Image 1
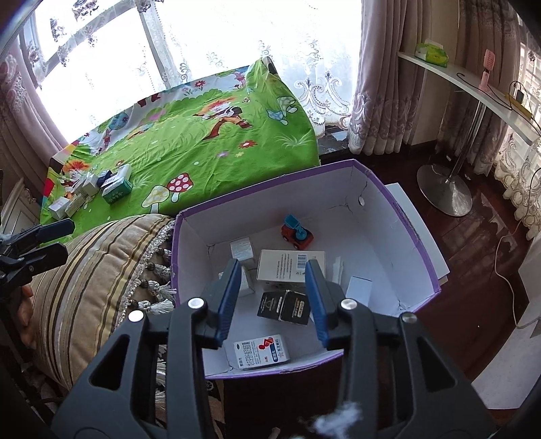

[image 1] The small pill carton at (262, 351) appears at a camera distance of 22.8cm.
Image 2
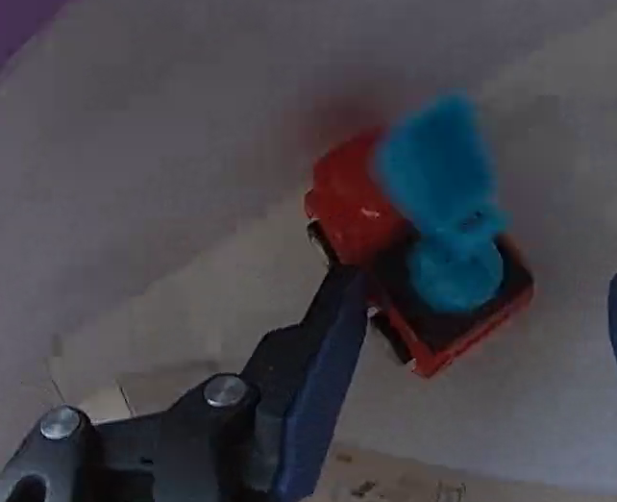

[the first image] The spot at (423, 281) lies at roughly 20.4cm from the camera.
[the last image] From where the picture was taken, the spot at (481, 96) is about 14.3cm away.
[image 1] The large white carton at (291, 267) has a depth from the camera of 28.8cm.
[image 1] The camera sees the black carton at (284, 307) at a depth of 26.9cm.
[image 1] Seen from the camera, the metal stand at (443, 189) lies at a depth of 92.9cm.
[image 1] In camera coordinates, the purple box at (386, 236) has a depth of 28.8cm.
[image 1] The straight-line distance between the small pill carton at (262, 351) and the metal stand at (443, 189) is 127.5cm.
